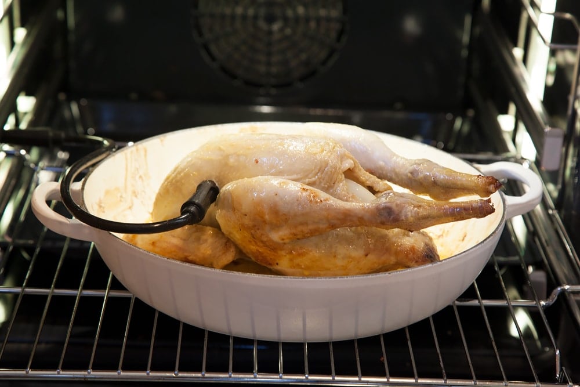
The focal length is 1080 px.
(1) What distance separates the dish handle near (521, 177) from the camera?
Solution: About 80.0 cm.
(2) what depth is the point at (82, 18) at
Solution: About 103.8 cm from the camera.
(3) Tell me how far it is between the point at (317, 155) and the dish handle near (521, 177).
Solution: Just about 16.5 cm.
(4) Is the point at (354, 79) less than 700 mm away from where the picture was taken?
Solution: No.
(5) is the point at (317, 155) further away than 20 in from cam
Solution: Yes.
